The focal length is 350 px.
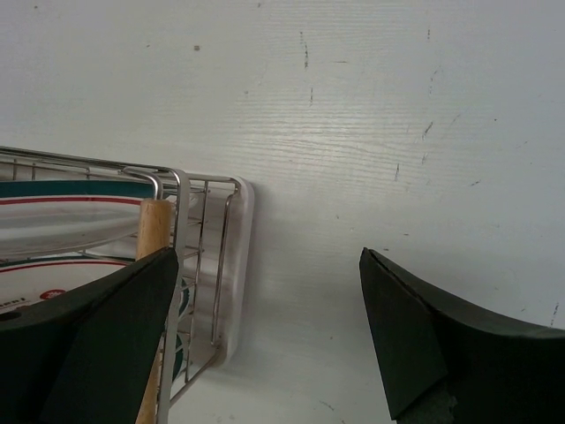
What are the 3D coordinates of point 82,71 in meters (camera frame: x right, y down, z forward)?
(-0.219, -0.159, 0.375)

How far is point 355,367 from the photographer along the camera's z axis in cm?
32.3

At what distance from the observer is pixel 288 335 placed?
337 mm

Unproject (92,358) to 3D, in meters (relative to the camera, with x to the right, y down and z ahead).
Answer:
(-0.046, 0.034, 0.083)

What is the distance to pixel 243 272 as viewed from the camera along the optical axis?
0.34 meters

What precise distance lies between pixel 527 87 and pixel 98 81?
41.0 cm

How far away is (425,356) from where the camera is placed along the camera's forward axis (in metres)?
0.08

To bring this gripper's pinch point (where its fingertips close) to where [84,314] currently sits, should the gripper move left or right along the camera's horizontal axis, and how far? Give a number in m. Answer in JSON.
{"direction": "left", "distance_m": 0.040}

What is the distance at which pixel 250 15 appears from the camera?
32.6 cm

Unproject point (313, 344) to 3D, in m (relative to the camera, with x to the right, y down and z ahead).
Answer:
(0.030, 0.122, 0.331)

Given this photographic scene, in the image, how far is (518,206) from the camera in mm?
282

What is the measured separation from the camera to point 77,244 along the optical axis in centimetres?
15.8

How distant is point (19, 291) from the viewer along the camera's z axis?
28.1 centimetres

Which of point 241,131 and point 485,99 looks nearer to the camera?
point 485,99

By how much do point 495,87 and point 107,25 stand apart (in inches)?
15.11

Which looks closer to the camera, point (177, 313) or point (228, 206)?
point (177, 313)

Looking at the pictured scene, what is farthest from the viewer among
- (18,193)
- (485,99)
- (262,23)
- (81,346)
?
(262,23)

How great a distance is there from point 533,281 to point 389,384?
0.24 metres

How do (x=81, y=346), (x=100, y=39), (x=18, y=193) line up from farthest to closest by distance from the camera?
(x=100, y=39), (x=18, y=193), (x=81, y=346)

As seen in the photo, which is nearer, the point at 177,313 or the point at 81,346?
the point at 81,346

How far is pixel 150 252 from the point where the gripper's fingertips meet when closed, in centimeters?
5.7

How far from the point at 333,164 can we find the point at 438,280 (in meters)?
0.14

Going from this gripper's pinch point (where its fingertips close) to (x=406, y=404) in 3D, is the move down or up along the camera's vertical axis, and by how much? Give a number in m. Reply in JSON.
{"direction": "down", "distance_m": 0.036}

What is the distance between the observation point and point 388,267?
0.12 meters

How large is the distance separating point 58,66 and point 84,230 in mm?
326

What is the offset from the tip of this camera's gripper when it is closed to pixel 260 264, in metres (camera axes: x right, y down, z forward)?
(-0.015, 0.030, 0.190)

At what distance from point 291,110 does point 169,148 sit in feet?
0.43
